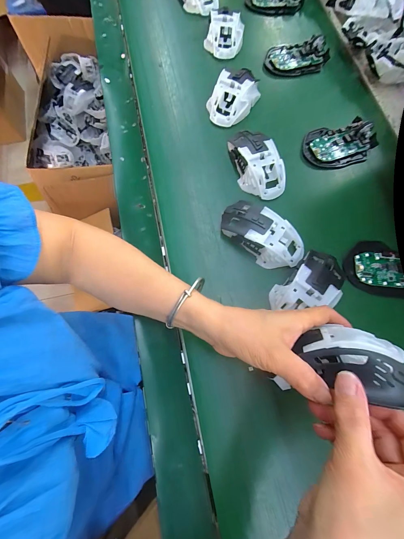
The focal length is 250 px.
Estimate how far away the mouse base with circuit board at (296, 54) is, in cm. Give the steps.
Edges: (263, 68), (329, 49)
Physical span ≈ 11.9 cm
Span in pixels = √((329 − 263)² + (68 − 49)²) = 69 px
Depth = focal length × physical span ÷ span in pixels = 250 × 11.9 ÷ 69 = 43.1 cm
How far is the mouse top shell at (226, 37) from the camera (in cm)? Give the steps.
Edges: (223, 9), (223, 60)
Physical span ≈ 8.9 cm
Span in pixels = 60 − 9 = 51 px
Depth = focal length × physical span ÷ span in pixels = 250 × 8.9 ÷ 51 = 43.6 cm
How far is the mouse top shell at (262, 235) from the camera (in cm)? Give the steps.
Edges: (229, 205), (297, 264)
Physical span ≈ 11.8 cm
Span in pixels = √((297 − 229)² + (264 − 205)²) = 90 px
Depth = focal length × physical span ÷ span in pixels = 250 × 11.8 ÷ 90 = 32.8 cm
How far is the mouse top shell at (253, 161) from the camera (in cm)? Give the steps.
Edges: (261, 133), (261, 199)
Physical span ≈ 9.5 cm
Span in pixels = 199 − 133 = 66 px
Depth = focal length × physical span ÷ span in pixels = 250 × 9.5 ÷ 66 = 36.0 cm
